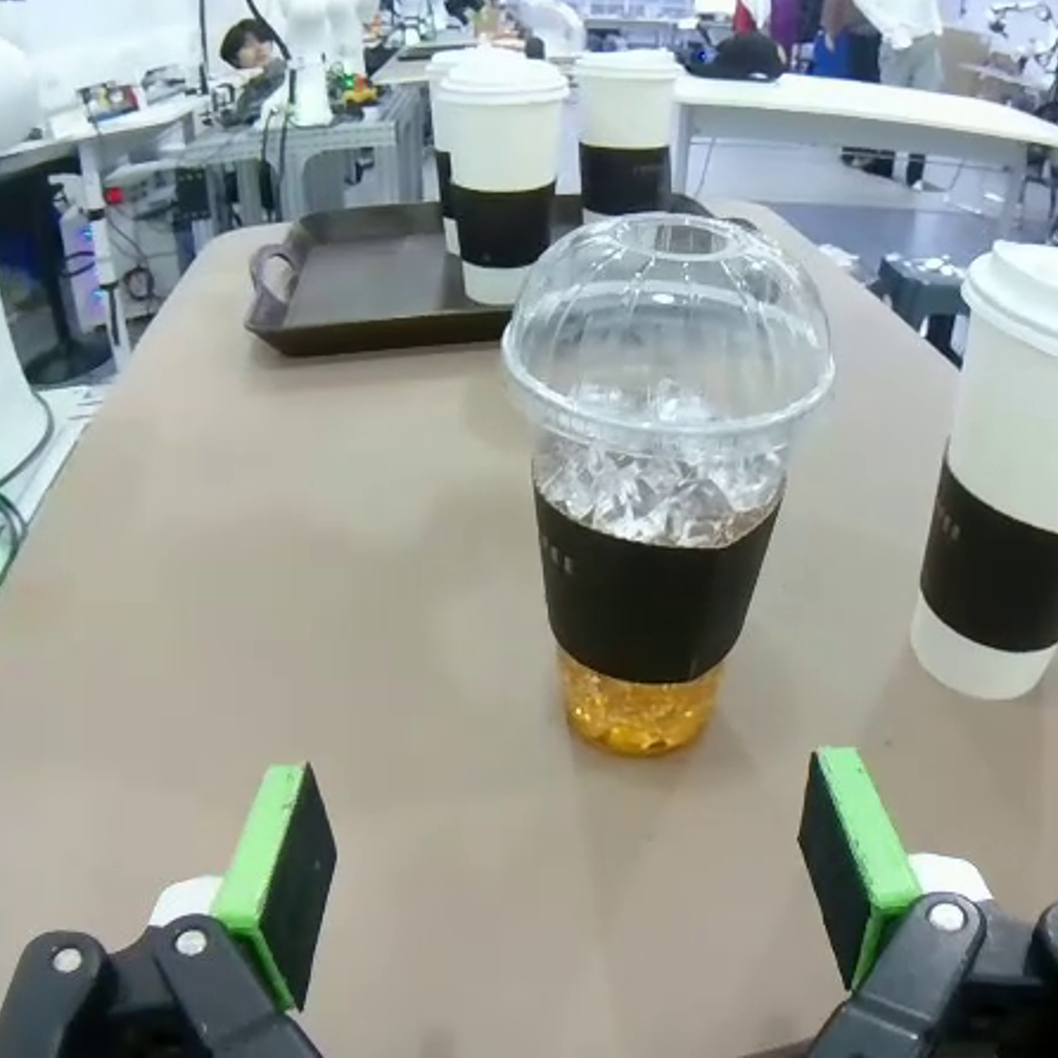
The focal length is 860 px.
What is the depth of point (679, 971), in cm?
22.9
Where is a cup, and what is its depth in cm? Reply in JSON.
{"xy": [665, 335], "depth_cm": 20.2}
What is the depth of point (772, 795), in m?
0.284
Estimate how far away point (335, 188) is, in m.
2.450
